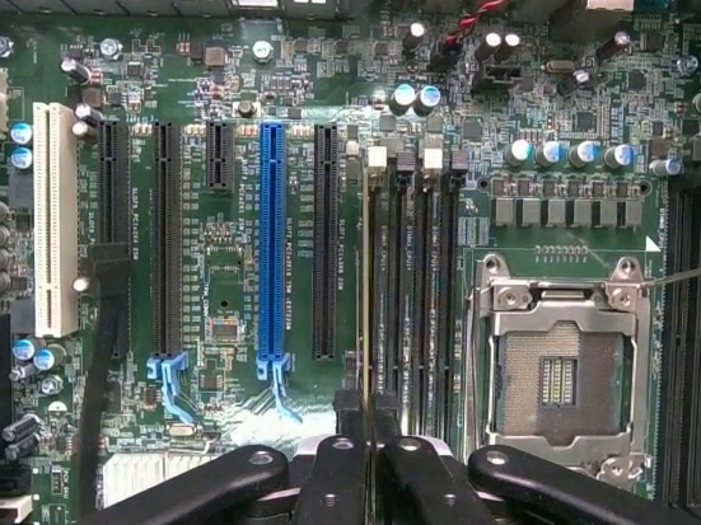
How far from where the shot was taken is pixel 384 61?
197mm

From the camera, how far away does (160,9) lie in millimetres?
187

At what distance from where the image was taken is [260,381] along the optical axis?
0.663ft

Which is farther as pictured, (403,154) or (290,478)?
(403,154)

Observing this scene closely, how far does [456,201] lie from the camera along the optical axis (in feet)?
0.646

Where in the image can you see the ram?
[368, 326]

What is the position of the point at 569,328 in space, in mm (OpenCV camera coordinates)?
(89, 27, 204)

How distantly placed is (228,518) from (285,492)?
0.012 metres

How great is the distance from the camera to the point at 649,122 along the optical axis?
0.670 feet

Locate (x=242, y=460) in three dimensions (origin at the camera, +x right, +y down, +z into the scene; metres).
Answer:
(-0.021, 0.039, 0.099)

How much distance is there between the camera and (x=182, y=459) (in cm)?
19.7

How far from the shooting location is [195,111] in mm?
194

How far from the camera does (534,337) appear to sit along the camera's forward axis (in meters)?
0.204

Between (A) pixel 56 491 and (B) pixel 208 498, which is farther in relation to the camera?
(A) pixel 56 491

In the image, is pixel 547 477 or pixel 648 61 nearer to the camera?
pixel 547 477

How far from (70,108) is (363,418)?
15.6 cm

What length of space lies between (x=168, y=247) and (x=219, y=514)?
0.121 m

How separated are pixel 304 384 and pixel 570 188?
0.133m
